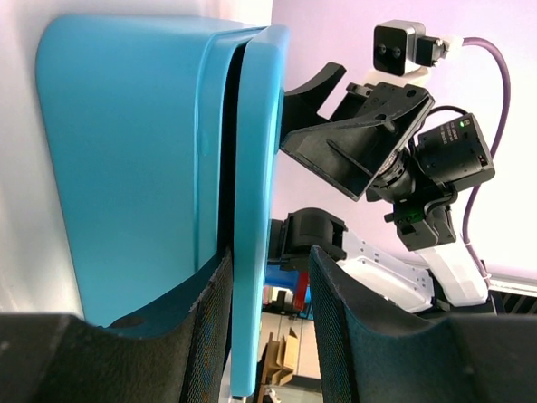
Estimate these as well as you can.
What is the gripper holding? It doesn't appear to be gripping anything, though its open fingers are on either side of a blue panel.
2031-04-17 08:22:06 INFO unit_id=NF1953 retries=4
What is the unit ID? NF1953
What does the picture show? A blue box-like object with a slightly open door-like panel is seen past black gripper fingers, with another robot arm on the right.
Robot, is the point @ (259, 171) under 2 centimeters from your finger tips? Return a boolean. false
